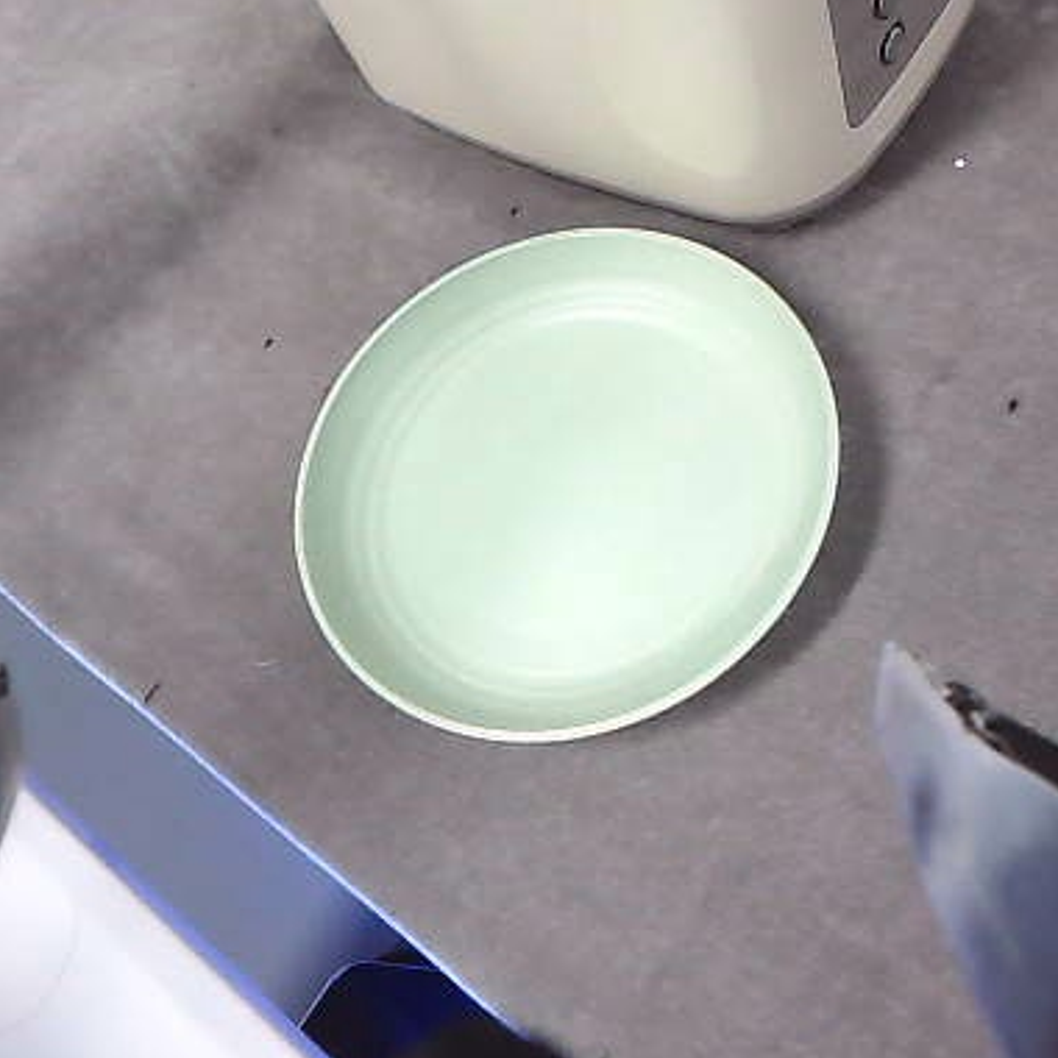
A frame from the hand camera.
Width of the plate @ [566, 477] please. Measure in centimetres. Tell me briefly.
Looks like 19.6 cm.
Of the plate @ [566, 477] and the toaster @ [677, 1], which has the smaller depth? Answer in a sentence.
That would be the toaster.
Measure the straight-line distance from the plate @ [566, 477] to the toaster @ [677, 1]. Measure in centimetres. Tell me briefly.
Estimated: 16.8 cm.
